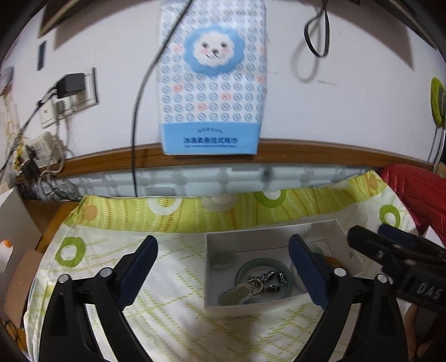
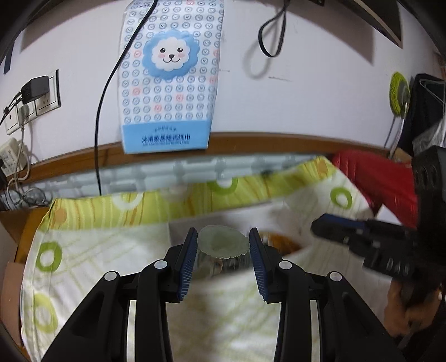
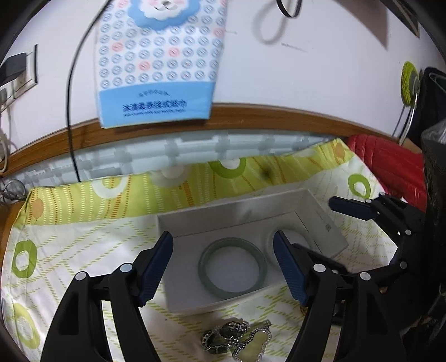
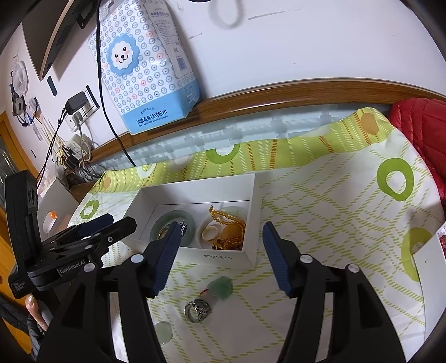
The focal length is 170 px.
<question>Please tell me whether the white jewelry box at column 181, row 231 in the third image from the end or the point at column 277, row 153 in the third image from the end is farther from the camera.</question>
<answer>the point at column 277, row 153 in the third image from the end</answer>
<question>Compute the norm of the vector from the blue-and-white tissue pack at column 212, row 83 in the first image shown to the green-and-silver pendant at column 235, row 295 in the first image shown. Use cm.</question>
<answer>26.2 centimeters</answer>
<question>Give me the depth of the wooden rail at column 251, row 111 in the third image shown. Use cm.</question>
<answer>25.7 centimeters</answer>
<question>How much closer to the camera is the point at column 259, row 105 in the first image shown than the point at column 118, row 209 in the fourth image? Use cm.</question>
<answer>10.4 centimeters</answer>
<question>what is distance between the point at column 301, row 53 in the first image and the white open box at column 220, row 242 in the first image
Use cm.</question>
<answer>35.7 centimeters</answer>
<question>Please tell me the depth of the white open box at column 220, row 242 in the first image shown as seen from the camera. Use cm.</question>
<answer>20.9 centimeters</answer>
